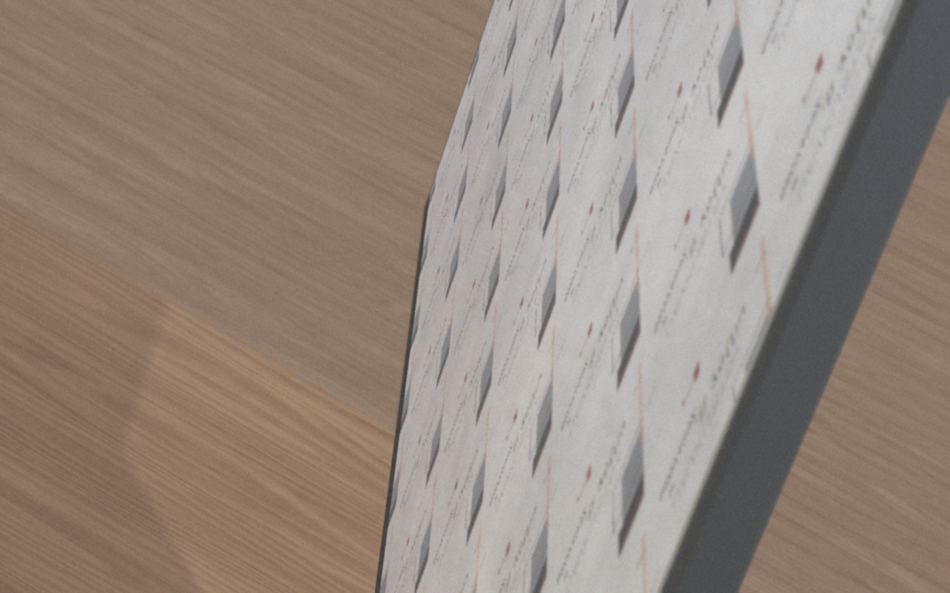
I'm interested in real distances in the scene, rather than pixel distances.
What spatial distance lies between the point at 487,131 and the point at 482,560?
282 mm

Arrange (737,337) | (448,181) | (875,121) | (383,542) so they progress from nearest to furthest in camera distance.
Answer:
(875,121), (737,337), (383,542), (448,181)

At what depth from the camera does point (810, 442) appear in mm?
2824

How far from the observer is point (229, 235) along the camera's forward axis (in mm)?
2833

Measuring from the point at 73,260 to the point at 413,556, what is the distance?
0.418 meters

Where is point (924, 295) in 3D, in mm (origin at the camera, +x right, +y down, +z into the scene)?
(513, -1, 3210)

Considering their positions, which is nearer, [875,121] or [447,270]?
[875,121]

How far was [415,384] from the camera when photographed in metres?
0.839

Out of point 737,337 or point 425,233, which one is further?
point 425,233

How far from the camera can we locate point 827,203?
14.24 inches

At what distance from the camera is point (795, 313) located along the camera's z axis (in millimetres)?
364

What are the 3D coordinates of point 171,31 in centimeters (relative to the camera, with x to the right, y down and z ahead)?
(-34.7, -30.3, 321.3)

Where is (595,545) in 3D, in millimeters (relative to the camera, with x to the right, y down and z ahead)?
(20, 40, 455)

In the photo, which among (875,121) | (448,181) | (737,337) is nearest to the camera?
(875,121)

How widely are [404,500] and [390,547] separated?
13 millimetres

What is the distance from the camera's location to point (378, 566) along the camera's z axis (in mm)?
797

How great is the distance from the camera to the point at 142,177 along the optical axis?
2.884 meters

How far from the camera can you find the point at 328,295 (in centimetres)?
278.7

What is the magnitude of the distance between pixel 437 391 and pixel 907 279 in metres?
2.516

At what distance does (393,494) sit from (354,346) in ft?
6.259

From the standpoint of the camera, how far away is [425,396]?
2.621 ft

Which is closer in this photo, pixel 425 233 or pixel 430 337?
pixel 430 337

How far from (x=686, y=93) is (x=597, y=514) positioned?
8.1 cm
